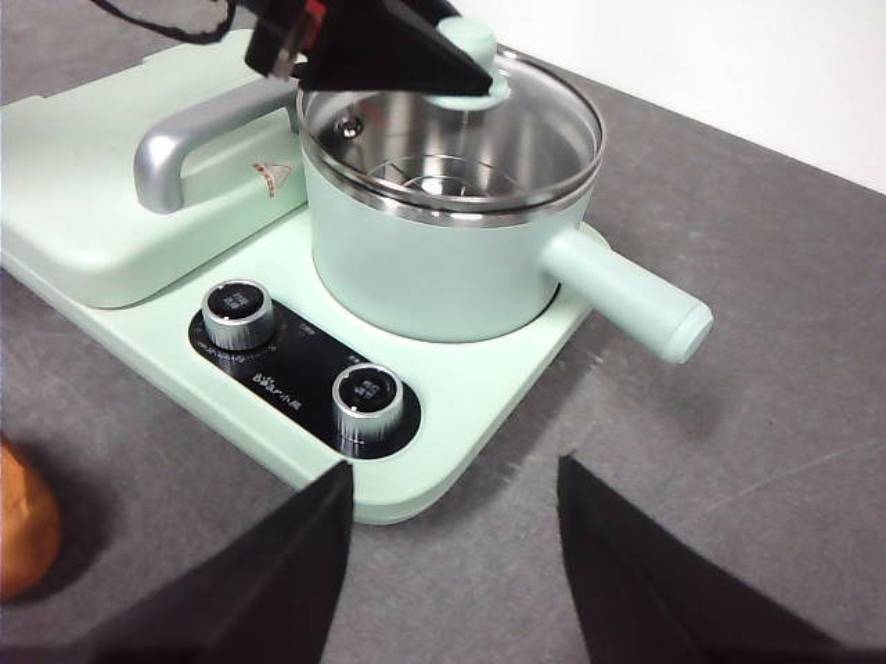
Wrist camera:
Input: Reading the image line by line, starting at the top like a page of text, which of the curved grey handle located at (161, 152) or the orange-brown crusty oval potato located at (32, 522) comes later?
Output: The orange-brown crusty oval potato
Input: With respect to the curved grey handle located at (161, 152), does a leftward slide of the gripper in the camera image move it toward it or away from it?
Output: Toward it
